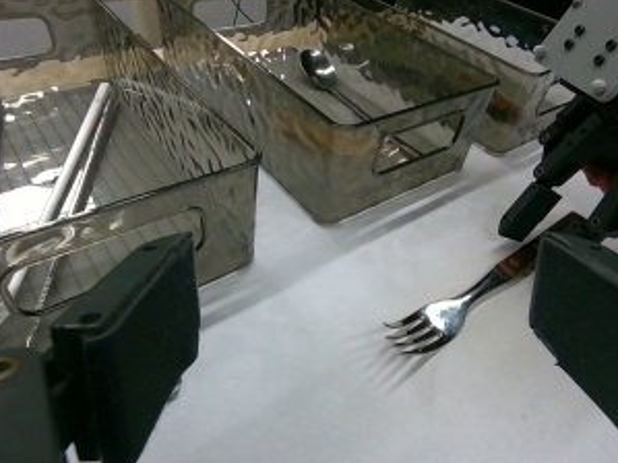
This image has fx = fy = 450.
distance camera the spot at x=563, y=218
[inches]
The camera's distance to the spot at x=563, y=218 comes out to 12.2 in.

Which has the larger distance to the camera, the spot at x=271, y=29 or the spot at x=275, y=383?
Depth comparison of the spot at x=271, y=29 and the spot at x=275, y=383: the farther is the spot at x=271, y=29.

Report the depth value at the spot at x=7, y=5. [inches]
The z-distance from the camera to the spot at x=7, y=5 is 13.0 in.

